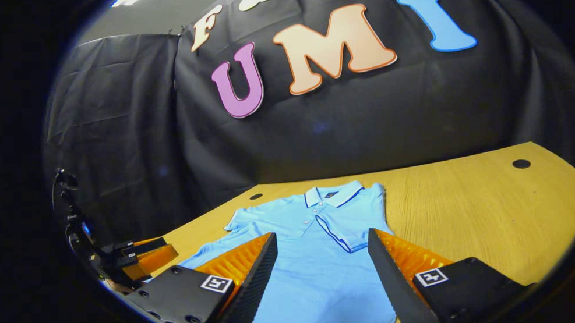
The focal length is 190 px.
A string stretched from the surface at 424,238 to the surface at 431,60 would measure 52.3 cm.
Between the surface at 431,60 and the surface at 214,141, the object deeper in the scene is the surface at 214,141.
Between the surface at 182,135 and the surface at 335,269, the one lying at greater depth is the surface at 182,135.
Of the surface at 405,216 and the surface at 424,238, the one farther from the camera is the surface at 405,216.
